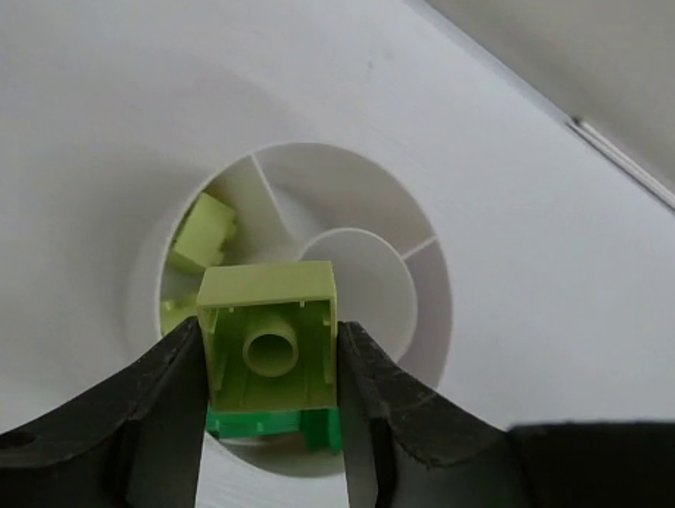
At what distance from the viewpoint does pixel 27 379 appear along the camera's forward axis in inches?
10.51

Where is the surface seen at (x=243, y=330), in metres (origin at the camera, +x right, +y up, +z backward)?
(-0.023, -0.019, -0.138)

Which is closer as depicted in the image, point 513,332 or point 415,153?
point 415,153

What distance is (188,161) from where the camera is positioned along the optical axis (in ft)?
1.060

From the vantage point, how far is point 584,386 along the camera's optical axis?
477 mm

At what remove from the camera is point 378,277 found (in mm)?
253

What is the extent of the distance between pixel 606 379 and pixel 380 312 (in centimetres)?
32.6

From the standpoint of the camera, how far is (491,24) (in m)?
0.468

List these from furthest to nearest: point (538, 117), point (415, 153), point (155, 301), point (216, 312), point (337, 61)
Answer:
1. point (538, 117)
2. point (415, 153)
3. point (337, 61)
4. point (155, 301)
5. point (216, 312)

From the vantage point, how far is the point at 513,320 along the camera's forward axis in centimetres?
44.4

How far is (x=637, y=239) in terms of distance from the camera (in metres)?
0.538

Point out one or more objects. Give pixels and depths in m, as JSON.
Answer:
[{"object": "round white dish", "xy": [434, 309], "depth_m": 0.292}, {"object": "lime-yellow lego", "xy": [268, 326], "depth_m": 0.131}]

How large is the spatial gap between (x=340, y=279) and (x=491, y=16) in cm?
30.3

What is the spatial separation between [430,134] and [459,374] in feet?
0.562

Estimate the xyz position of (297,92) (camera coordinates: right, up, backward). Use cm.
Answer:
(-2.6, 10.2, -36.7)

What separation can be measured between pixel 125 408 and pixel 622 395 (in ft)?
1.664

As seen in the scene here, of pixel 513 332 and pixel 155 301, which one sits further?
pixel 513 332

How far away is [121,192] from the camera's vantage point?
0.302 metres
